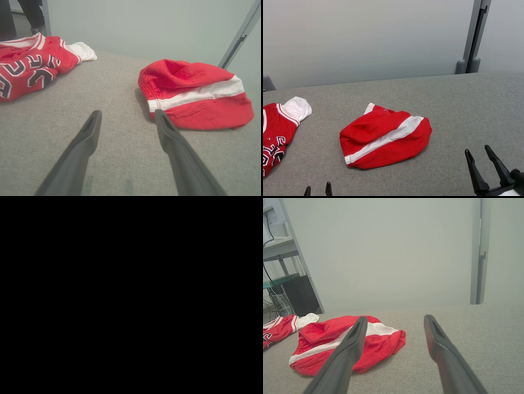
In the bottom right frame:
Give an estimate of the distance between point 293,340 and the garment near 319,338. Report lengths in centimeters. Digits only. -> 20.0
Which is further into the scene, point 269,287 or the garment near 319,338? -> point 269,287
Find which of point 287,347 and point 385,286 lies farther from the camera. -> point 385,286
